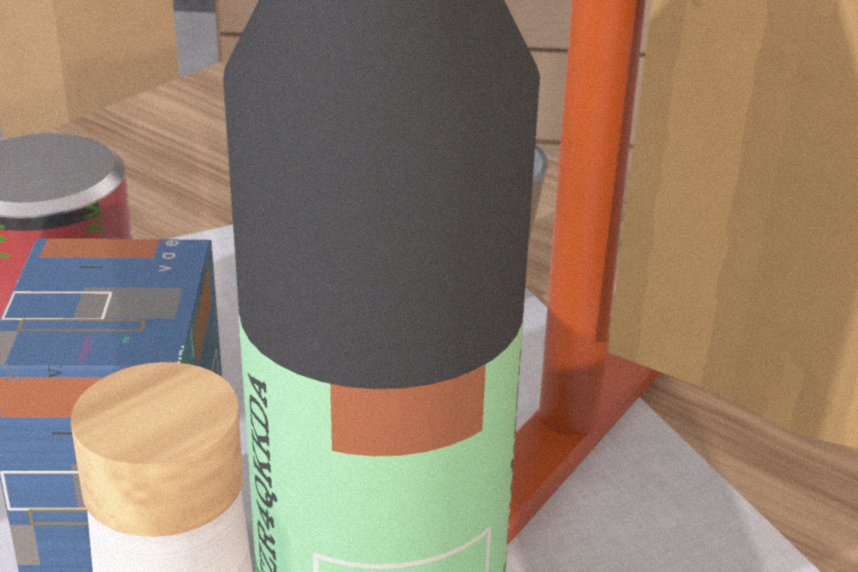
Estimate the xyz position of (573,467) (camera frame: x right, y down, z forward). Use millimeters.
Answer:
(63, 79, 580)

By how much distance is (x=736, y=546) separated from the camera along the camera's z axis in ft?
1.793

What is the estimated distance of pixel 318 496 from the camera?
401 mm

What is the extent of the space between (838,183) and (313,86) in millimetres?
204

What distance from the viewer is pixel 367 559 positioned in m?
0.410

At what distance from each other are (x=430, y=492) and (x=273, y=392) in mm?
56

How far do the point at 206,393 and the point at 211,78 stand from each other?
0.722 m

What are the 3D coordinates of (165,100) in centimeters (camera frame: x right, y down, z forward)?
(-18.0, -12.6, 90.7)

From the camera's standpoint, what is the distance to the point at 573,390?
0.574 metres

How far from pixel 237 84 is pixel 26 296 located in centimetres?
13.6

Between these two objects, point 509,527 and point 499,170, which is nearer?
point 499,170

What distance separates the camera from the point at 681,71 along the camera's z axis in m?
0.469

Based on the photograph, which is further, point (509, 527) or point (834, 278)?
point (509, 527)

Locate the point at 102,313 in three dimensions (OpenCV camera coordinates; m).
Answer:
(-0.107, 0.009, 0.436)

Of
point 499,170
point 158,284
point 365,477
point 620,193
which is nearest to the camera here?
point 499,170

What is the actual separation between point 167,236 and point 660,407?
11.76 inches

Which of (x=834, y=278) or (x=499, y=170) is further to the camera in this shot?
(x=834, y=278)

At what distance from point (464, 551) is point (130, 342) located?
12.5 cm

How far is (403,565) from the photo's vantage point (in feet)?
1.353

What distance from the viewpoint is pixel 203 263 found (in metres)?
0.463

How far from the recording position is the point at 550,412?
58.5cm

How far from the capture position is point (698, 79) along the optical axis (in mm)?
467

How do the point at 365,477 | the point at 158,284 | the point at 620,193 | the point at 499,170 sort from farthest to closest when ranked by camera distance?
the point at 620,193
the point at 158,284
the point at 365,477
the point at 499,170
